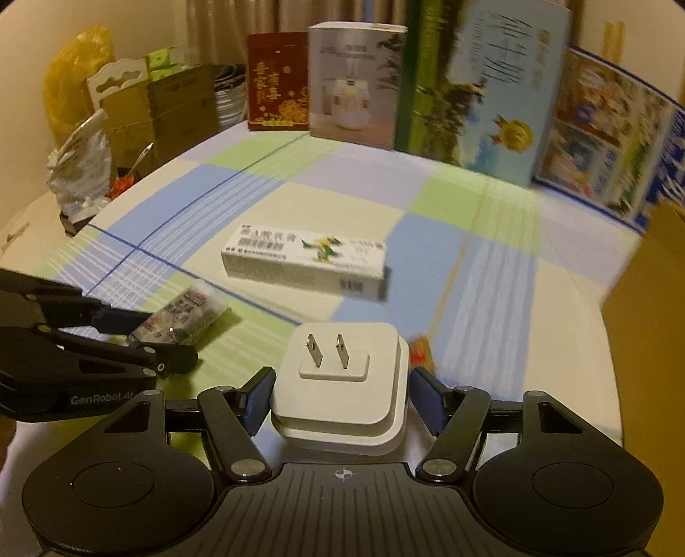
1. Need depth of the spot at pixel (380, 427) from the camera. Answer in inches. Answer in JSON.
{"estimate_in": 4.3}
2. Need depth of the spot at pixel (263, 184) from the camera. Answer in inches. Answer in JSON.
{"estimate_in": 14.6}
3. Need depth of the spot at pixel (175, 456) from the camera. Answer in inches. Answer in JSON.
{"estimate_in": 2.1}
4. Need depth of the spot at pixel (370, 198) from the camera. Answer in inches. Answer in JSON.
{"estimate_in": 13.7}
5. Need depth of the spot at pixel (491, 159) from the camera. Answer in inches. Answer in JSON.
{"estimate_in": 15.5}
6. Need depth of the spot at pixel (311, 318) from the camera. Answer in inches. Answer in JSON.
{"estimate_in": 9.2}
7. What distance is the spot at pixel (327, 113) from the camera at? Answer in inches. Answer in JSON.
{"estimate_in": 17.4}
